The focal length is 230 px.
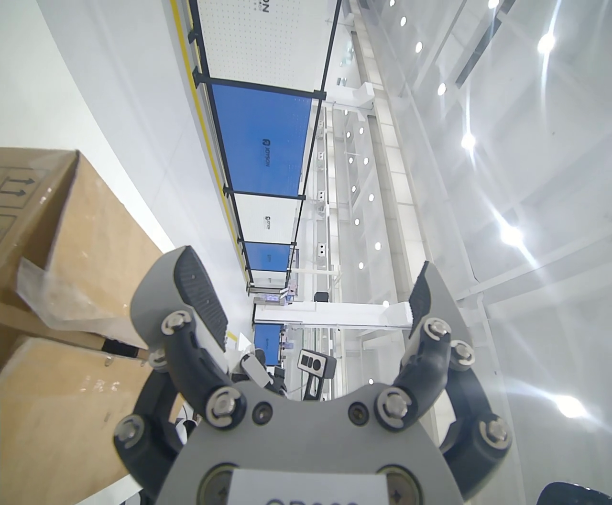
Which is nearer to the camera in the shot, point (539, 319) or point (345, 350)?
point (539, 319)

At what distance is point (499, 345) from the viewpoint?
15.983ft

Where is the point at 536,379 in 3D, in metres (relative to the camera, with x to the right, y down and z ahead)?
(4.245, 2.410, 3.943)

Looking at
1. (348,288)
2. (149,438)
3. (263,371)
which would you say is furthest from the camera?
(348,288)

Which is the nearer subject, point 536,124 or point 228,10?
point 228,10

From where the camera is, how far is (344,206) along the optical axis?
9.090 metres

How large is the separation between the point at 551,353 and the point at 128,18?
6605 mm

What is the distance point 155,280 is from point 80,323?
0.143 meters

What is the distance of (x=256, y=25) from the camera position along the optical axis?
1610 millimetres

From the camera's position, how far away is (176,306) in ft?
0.260

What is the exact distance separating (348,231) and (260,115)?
704.6 centimetres

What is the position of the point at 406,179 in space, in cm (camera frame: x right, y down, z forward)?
(327.2, -254.9, 786.2)

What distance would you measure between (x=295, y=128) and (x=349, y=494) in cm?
269.0

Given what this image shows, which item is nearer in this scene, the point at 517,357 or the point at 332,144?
the point at 517,357

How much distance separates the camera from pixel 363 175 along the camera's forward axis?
9073mm

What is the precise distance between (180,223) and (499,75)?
7.199m

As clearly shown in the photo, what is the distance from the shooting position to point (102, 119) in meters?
1.013

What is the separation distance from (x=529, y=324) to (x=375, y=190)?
6193mm

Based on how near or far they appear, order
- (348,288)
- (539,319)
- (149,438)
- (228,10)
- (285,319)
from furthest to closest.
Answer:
(348,288), (285,319), (539,319), (228,10), (149,438)

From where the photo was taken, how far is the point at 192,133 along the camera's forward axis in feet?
6.591

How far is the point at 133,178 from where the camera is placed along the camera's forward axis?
1.302 metres

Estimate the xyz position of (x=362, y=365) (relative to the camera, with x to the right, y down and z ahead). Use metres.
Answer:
(1.755, 3.966, 7.928)

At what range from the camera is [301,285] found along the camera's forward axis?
8011 mm
